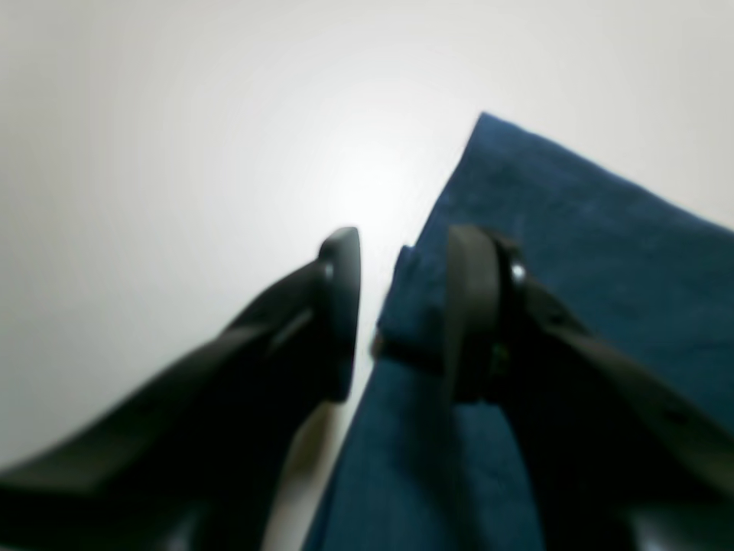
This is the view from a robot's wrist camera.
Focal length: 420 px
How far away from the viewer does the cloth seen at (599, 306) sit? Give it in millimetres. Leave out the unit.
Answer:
158
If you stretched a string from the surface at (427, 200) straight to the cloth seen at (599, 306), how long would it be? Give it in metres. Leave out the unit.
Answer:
0.082
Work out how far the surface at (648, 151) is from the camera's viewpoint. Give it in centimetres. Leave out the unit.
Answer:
18.2
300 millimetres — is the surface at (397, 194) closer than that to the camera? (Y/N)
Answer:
Y
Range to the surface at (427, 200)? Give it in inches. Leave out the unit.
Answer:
6.7
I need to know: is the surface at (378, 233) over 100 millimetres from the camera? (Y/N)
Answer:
Y
